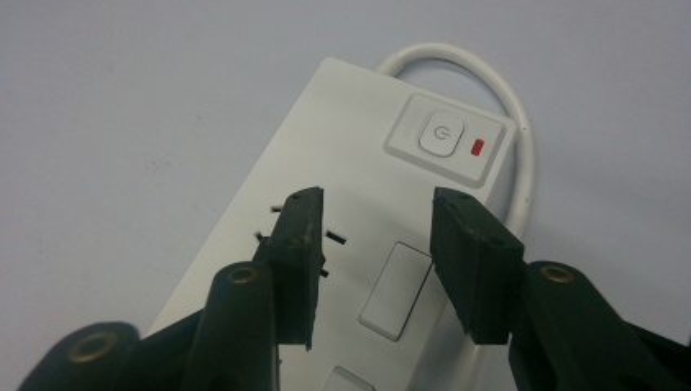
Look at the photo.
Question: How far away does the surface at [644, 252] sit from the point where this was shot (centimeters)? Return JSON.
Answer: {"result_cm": 13.3}

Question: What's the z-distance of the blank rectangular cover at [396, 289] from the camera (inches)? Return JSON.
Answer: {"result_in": 4.5}

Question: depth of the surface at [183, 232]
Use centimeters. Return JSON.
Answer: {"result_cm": 16.0}

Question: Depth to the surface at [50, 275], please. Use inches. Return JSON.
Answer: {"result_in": 6.3}

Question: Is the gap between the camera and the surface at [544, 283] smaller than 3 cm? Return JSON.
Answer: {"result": false}

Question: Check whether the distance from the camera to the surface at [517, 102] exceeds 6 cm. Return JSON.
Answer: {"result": true}

